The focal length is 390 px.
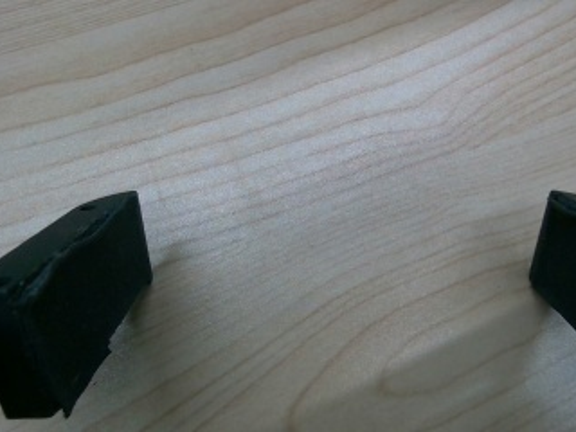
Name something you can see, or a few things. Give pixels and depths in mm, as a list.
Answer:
- bench (319, 135): 110 mm

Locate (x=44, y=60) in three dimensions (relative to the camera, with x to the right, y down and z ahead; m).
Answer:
(-0.075, -0.048, 0.125)

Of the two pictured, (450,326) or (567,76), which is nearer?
(450,326)

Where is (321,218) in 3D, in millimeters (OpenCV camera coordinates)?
(9, 1, 101)

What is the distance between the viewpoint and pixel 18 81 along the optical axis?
122 mm

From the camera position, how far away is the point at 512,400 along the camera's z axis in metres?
0.082

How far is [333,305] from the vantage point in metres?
0.092

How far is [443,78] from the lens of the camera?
11.6 cm

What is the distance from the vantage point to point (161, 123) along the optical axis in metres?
0.114

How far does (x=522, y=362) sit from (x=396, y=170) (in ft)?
0.181

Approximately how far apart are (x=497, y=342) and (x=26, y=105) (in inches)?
5.61

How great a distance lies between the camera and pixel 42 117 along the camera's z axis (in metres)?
0.116

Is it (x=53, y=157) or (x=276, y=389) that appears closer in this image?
(x=276, y=389)

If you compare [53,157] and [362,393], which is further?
[53,157]

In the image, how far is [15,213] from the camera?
0.346 ft

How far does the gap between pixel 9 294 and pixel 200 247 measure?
47 millimetres

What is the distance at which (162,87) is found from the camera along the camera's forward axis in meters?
0.119

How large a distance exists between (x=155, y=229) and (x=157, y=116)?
0.115 feet
